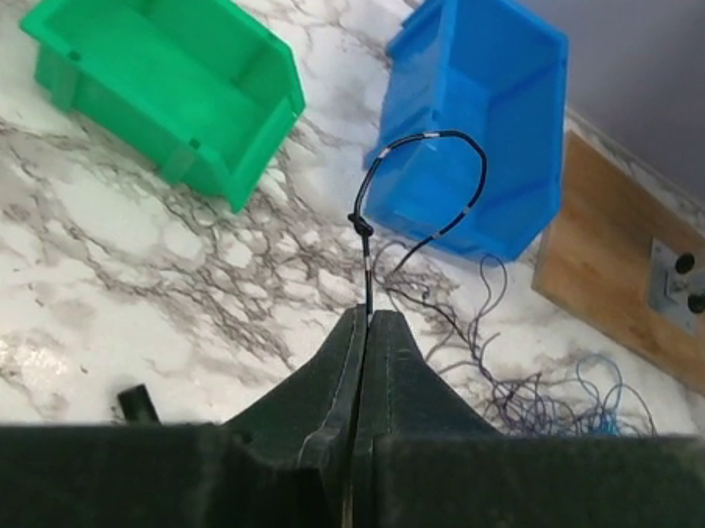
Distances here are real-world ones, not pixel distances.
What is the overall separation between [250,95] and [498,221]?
26.3cm

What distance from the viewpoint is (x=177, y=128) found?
0.417 m

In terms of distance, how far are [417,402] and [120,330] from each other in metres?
0.402

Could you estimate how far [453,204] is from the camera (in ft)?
2.041

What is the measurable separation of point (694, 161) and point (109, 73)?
0.742 meters

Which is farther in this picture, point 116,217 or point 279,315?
point 279,315

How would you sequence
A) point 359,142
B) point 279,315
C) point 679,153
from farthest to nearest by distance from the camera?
point 679,153
point 359,142
point 279,315

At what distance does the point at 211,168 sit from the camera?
43.3cm

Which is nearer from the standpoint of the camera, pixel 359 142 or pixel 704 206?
pixel 359 142

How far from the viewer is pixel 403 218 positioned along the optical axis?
529mm

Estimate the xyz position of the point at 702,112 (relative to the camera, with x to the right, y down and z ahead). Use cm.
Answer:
(43.5, -18.8, 71.7)

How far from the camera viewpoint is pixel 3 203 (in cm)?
43.0

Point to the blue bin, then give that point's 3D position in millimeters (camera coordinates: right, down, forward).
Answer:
(484, 100), at (149, -185, 676)

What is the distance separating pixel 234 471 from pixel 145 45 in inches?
20.61

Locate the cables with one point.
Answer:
(560, 402)

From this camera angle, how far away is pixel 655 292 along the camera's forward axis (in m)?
0.744

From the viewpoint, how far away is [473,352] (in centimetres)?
59.8

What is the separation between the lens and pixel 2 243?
424 mm

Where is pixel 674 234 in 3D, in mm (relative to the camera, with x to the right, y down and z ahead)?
(436, -40, 792)
